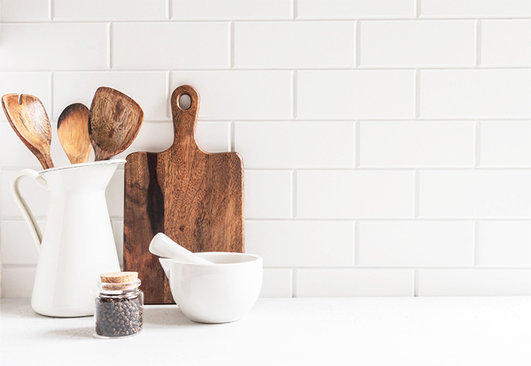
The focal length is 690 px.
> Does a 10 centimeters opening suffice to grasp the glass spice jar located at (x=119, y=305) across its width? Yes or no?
Yes
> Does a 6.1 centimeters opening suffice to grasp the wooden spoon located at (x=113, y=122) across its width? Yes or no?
No
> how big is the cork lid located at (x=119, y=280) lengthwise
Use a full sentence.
The maximum extent of the cork lid located at (x=119, y=280) is roughly 5.2 centimeters.
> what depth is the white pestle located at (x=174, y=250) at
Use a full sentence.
The distance from the camera to the white pestle located at (x=174, y=250) comes out to 101.2 centimeters.
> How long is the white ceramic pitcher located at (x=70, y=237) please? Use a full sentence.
The longest measurement of the white ceramic pitcher located at (x=70, y=237) is around 22.8 centimeters.
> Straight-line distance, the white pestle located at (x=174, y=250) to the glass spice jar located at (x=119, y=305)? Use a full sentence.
The distance from the white pestle located at (x=174, y=250) to the glass spice jar located at (x=119, y=305) is 11.2 centimeters.
